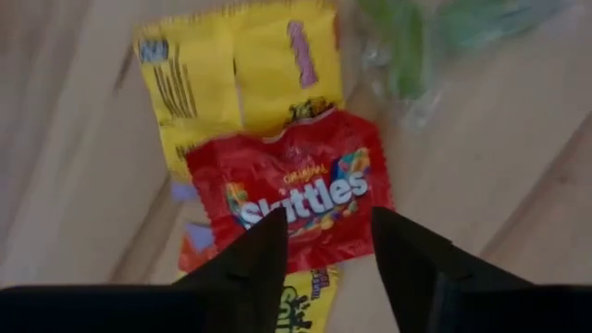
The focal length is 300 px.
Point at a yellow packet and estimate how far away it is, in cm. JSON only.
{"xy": [287, 52], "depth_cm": 11.6}
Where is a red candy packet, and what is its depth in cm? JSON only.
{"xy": [311, 171], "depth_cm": 12.3}
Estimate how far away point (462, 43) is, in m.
0.121
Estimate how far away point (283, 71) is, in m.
0.118
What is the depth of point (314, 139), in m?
0.122
